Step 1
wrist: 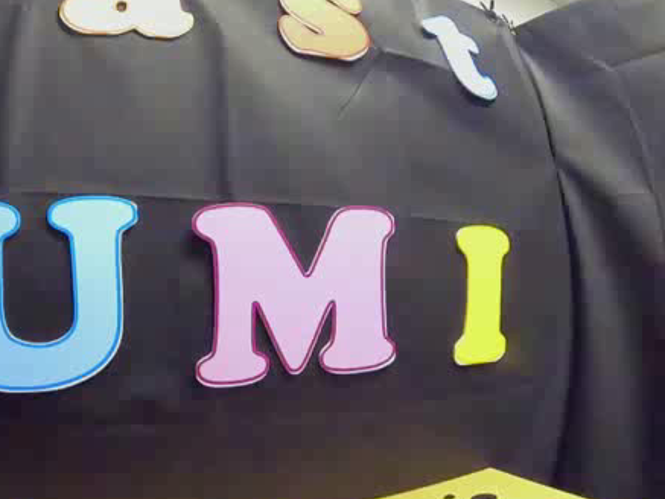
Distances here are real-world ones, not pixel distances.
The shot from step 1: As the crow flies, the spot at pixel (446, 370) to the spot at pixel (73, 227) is 80.2 cm.
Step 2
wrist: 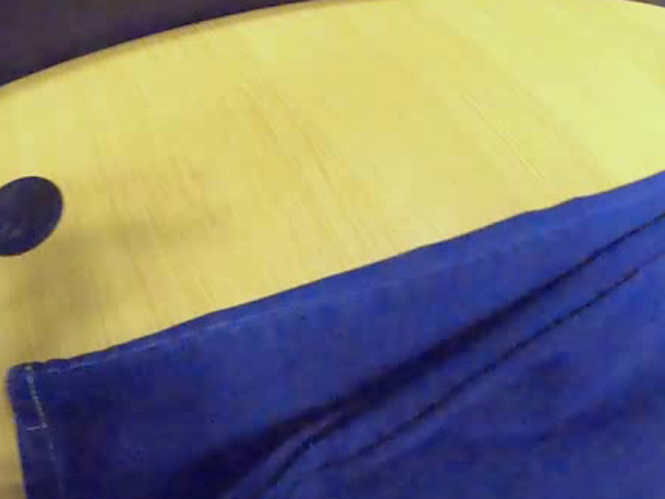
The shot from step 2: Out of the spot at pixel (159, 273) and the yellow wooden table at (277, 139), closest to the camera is the spot at pixel (159, 273).
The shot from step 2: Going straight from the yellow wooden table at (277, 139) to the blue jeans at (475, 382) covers 16.8 cm.
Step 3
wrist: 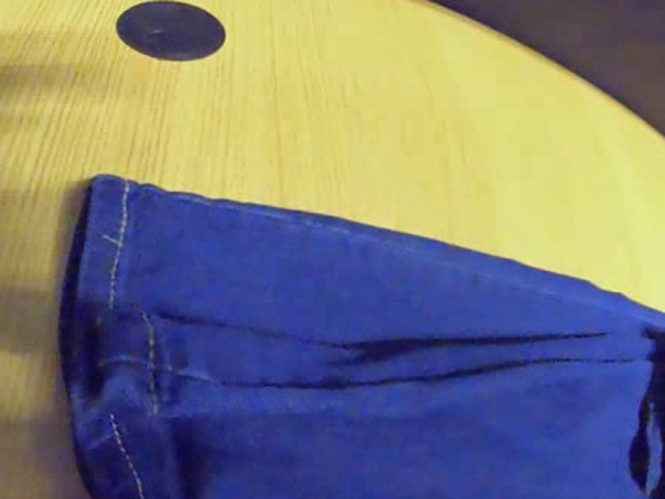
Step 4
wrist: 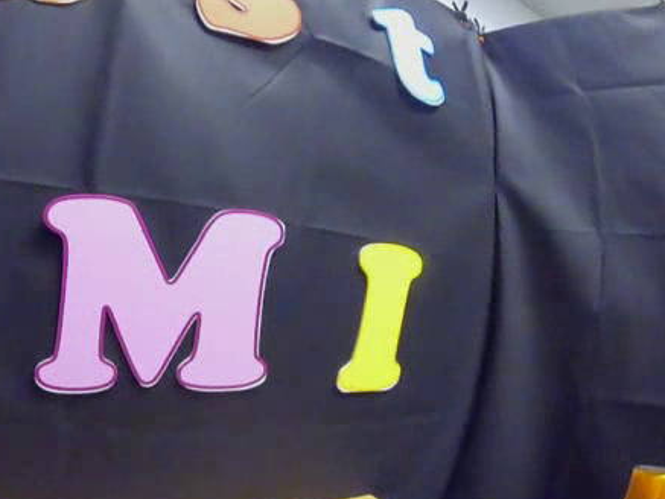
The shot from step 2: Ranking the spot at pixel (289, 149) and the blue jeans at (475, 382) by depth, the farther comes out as the spot at pixel (289, 149).
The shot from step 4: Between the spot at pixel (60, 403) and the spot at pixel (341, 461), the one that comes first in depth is the spot at pixel (60, 403).
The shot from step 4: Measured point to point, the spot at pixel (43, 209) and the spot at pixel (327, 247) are 41.6 cm apart.
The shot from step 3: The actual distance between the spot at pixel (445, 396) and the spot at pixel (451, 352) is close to 2.1 cm.
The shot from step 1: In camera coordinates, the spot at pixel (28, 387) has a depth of 61.2 cm.
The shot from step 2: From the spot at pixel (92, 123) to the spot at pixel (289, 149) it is 11.7 cm.
